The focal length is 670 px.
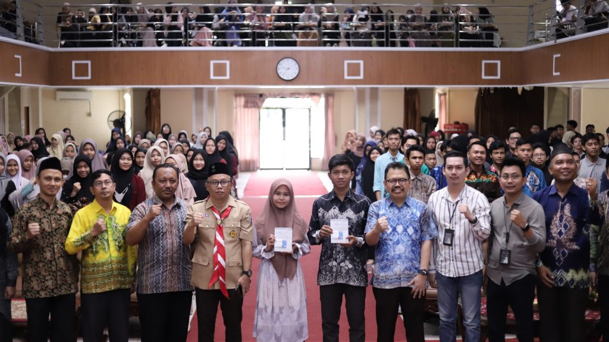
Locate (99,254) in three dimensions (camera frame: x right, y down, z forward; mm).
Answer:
(-1316, 533, 4273)

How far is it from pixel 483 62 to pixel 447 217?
12.5 meters

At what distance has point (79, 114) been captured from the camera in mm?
19328

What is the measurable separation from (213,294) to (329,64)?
39.7 feet

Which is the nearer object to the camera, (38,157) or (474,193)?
(474,193)

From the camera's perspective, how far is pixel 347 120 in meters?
21.4

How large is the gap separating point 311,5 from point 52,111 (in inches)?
332

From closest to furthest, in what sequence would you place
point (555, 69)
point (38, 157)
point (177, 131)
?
point (38, 157) < point (555, 69) < point (177, 131)

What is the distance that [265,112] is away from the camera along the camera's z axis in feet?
73.4

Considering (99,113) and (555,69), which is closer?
(555,69)

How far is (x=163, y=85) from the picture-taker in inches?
626

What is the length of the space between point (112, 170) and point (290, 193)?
11.2 ft

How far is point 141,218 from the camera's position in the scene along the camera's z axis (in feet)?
14.0

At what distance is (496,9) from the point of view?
1950 centimetres

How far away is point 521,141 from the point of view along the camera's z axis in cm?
645

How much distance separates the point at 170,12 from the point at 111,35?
1.56 metres

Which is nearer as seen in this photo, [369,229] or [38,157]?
[369,229]

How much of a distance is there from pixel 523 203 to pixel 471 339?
95 cm

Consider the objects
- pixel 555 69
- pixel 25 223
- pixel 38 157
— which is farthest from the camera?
pixel 555 69

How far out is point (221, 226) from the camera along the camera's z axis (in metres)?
4.37

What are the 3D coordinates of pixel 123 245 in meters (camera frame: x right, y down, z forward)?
(-1.18, 0.49, 4.36)

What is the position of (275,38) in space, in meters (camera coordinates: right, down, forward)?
(-0.71, -3.28, 16.50)

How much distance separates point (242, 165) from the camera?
2202 cm
